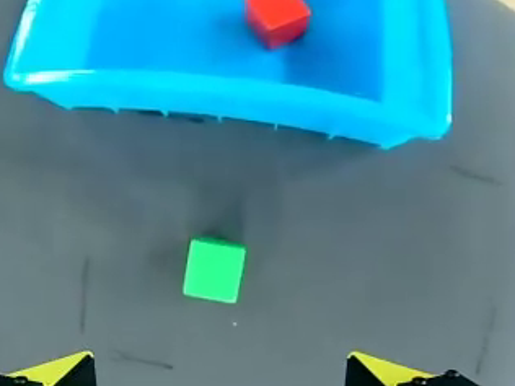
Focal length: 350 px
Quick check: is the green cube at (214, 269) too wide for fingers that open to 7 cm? No
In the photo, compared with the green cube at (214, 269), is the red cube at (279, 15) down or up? Up
